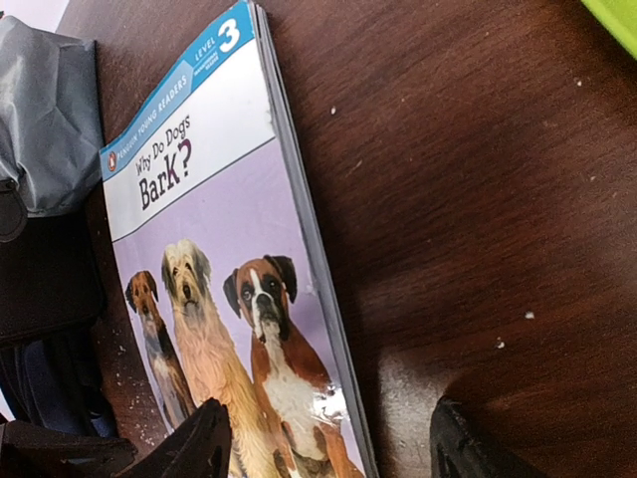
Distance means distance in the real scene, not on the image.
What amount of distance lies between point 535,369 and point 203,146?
140 millimetres

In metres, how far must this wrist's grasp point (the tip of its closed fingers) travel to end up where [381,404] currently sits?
0.022

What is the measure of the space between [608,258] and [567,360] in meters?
0.030

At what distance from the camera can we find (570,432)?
0.228 ft

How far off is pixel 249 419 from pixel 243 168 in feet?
0.336

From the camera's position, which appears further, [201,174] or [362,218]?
[201,174]

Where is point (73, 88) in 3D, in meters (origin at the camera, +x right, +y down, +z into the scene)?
(-0.190, -0.113, 0.189)

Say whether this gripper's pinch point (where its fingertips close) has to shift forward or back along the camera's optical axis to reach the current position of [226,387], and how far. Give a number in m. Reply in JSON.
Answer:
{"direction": "forward", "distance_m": 0.041}

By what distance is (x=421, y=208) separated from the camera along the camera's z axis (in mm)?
92

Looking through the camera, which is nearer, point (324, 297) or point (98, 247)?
point (324, 297)

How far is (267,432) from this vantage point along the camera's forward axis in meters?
0.121

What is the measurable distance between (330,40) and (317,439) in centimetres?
14.1

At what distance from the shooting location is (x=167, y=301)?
155 mm

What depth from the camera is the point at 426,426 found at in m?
0.095

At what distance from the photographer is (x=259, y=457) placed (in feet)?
0.419

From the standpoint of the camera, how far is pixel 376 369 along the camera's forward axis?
10.4cm

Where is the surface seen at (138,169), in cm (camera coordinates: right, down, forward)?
(-10.1, -3.7, 16.4)

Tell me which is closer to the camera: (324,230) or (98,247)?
(324,230)

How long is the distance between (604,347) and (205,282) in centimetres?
14.2

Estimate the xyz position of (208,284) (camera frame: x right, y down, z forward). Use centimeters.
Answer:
(-4.7, 1.9, 13.2)

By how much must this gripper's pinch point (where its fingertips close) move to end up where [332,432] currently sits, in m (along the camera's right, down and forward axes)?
(0.002, 0.012, 0.011)

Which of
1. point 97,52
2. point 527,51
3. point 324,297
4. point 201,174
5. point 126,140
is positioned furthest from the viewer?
point 97,52

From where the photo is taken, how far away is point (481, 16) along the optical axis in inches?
2.96

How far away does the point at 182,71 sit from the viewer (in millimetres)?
135

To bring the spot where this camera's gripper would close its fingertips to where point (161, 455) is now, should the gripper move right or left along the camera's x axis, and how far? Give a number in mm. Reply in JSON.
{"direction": "left", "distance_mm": 39}

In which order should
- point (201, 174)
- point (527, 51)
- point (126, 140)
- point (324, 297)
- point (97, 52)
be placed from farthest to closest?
point (97, 52) > point (126, 140) > point (201, 174) > point (324, 297) > point (527, 51)

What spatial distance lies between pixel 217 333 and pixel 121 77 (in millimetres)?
191
